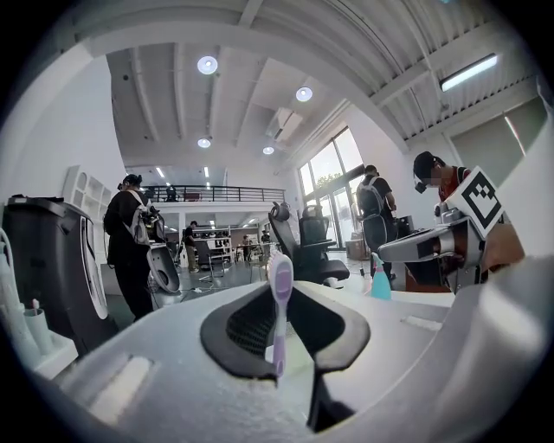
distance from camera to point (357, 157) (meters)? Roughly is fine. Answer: About 3.80 meters.
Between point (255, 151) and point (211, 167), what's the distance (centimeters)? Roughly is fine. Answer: About 245 centimeters.
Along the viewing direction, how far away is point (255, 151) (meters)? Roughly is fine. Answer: About 6.50 meters.
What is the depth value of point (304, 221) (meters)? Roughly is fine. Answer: About 1.42 meters.
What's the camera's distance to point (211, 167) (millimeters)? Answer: About 6004 millimeters.
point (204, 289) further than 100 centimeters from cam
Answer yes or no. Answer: Yes.
